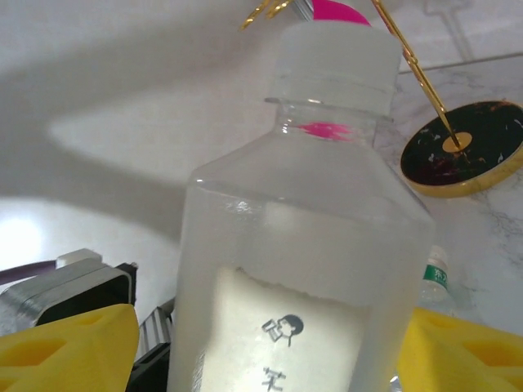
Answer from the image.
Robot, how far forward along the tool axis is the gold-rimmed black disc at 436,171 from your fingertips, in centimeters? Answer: 32.1
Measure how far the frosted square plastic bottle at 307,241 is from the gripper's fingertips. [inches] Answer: 1.5
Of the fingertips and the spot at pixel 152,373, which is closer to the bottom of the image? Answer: the spot at pixel 152,373
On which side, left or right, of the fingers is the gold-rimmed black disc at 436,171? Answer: right
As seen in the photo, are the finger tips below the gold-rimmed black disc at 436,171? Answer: yes
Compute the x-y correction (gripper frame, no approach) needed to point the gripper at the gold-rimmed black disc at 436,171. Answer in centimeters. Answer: right 22.2 / down 6.8
